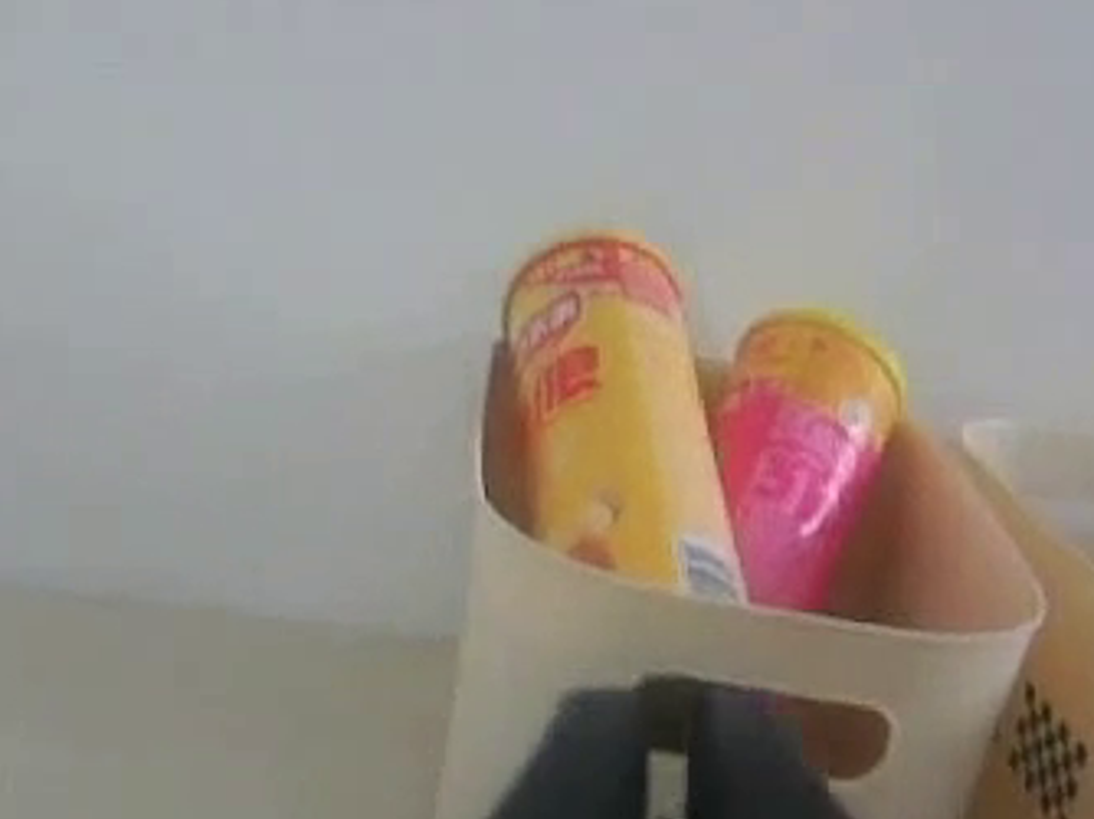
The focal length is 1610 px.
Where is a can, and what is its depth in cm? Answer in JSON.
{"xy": [627, 502], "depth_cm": 49.7}
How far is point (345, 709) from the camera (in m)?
0.63
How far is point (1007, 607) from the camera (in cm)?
50.2
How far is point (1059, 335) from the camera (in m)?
0.67
